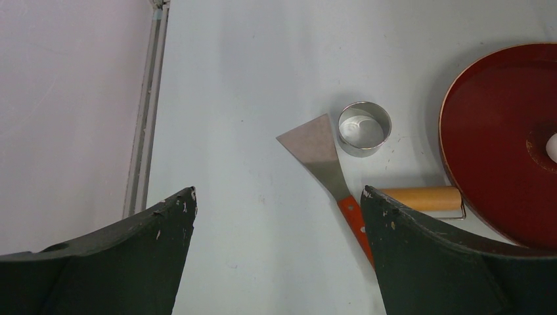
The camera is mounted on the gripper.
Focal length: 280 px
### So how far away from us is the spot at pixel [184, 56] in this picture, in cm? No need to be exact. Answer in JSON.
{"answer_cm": 49}

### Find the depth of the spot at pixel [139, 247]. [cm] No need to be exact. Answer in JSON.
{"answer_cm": 9}

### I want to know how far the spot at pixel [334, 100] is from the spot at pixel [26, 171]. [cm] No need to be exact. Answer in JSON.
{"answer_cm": 39}

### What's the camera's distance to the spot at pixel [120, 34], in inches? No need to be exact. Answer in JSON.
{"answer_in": 19}

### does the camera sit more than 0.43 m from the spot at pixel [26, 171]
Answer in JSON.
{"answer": false}

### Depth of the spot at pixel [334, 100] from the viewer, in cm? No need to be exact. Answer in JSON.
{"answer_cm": 42}

